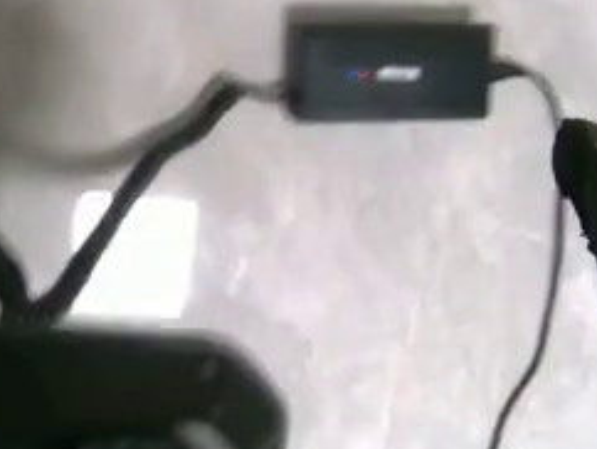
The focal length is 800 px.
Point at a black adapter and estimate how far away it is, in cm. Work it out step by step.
Position in the image: (388, 62)
Opposite edges: (287, 64), (492, 64)
Size in the image = 492 - 287 = 205 px
Real size ≈ 19.9 cm
Distance from the camera = focal length * real size / size in the image = 800 * 19.9 / 205 = 77.7 cm
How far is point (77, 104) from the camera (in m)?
0.76
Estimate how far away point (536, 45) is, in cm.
82.3
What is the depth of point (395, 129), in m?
0.81
